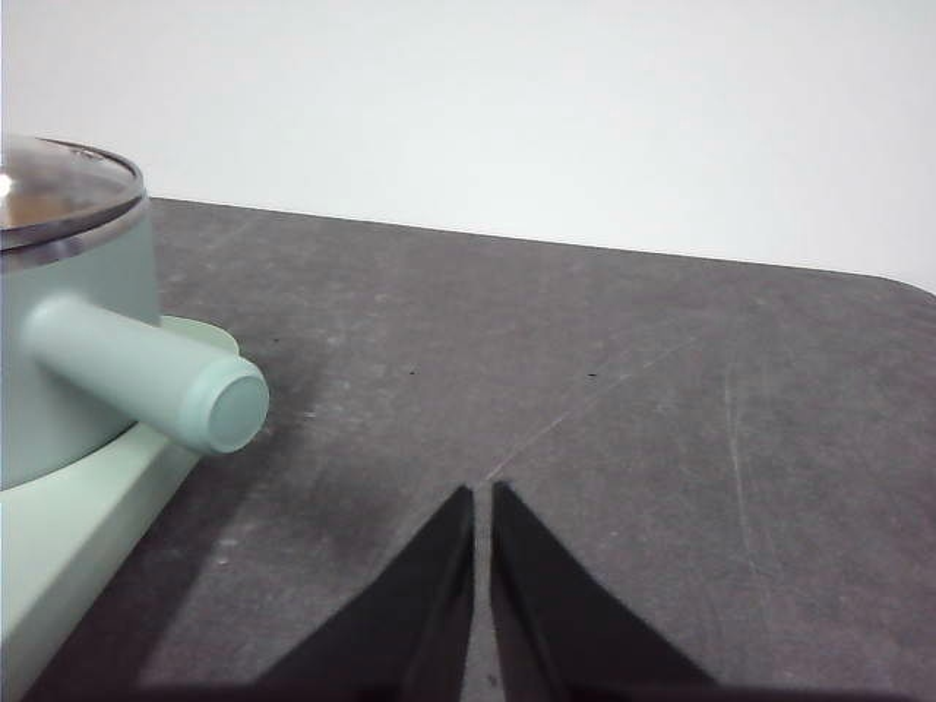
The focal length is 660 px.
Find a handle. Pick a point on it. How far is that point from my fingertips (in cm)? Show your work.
Where the fingertips would meet: pixel (484, 507), depth: about 12.3 cm
Handle: pixel (146, 376), depth: about 19.9 cm
Ahead = object depth - fingertip depth = 19.9 - 12.3 = 7.6 cm
Right of the fingertips: about -10.1 cm
Down from the fingertips: about -2.1 cm
Distance = sqrt(ahead^2 + right^2 + down^2) = sqrt(7.6^2 + (-10.1)^2 + (-2.1)^2) = 12.8 cm
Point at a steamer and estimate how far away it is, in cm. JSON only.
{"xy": [65, 321], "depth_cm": 22.2}
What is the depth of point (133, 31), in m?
0.662
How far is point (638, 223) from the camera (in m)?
0.719
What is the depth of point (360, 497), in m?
0.334
